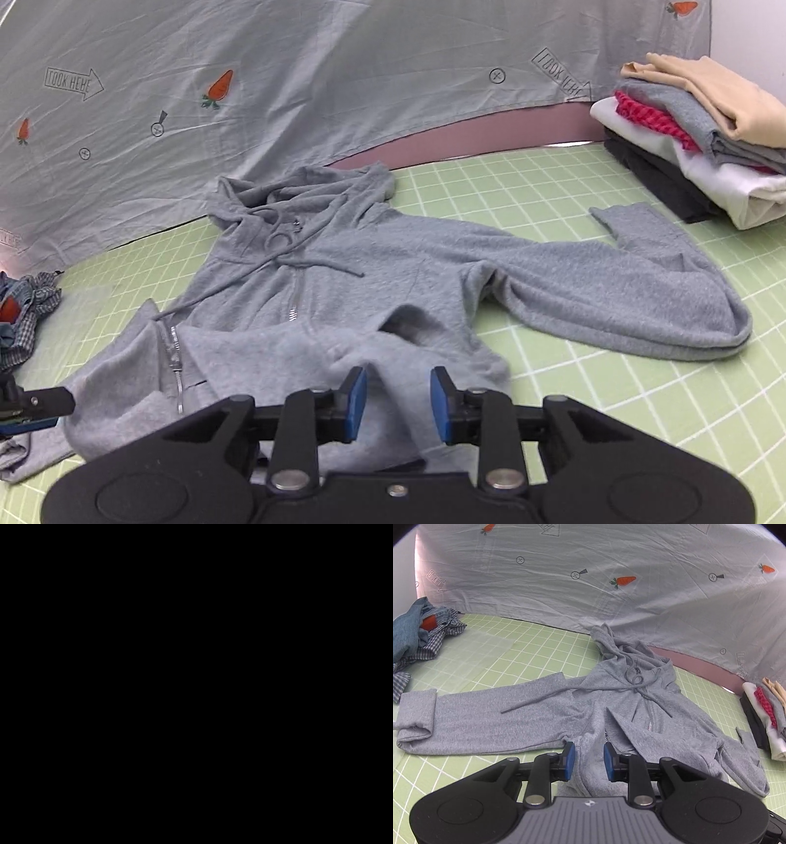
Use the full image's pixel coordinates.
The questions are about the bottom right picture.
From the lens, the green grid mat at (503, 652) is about 16.1 in away.
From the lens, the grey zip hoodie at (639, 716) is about 13.4 in away.
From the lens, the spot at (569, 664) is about 17.0 in away.
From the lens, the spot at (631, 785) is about 2.8 in away.
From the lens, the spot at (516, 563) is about 16.7 in away.
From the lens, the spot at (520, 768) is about 3.5 in away.
